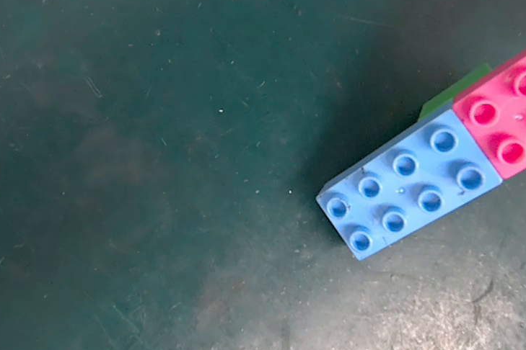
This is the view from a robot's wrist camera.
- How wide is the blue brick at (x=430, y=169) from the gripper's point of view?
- 3.2 centimeters
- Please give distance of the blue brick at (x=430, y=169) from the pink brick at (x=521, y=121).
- 3.2 centimeters
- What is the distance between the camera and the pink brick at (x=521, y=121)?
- 16.2 centimeters
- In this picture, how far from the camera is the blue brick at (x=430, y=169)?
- 17.4 centimeters
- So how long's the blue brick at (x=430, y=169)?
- 6.0 centimeters
